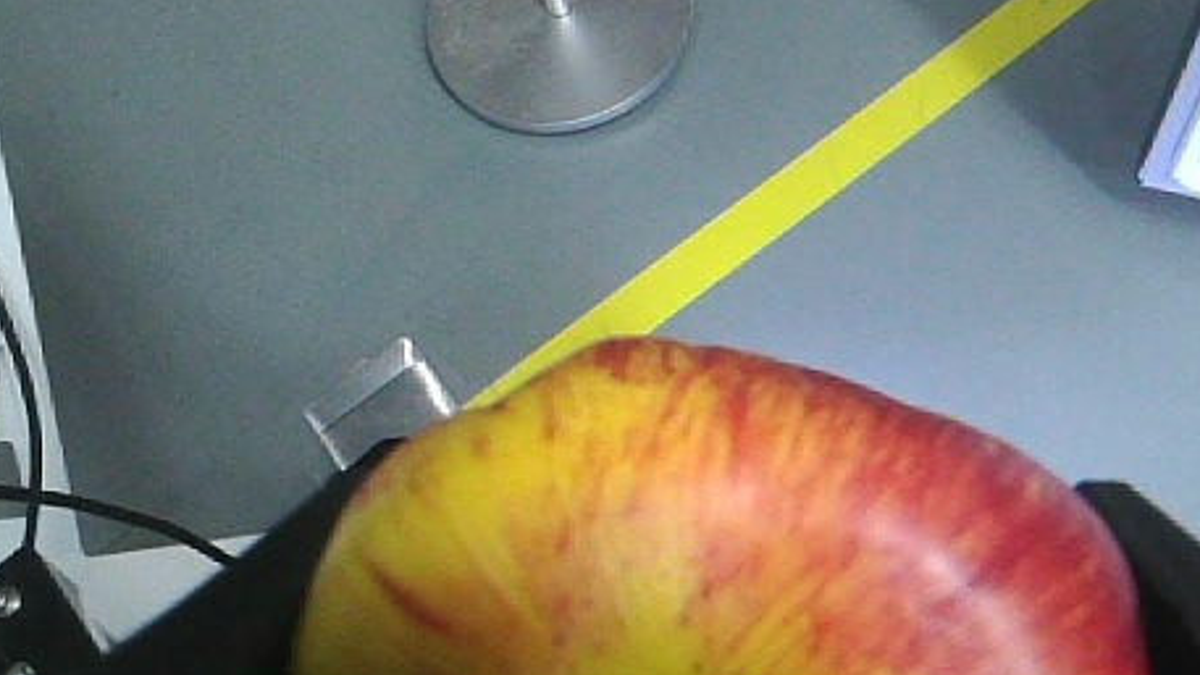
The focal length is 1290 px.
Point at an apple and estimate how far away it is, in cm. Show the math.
Position in the image: (697, 631)
Edges: (300, 629), (1138, 629)
Apparent size = 1138 − 300 = 838 px
Physical size ≈ 6.0 cm
Depth = focal length × physical size / apparent size = 1290 × 6.0 / 838 = 9.2 cm
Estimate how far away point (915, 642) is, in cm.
8.8
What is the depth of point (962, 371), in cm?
117.3
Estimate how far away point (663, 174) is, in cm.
128.9
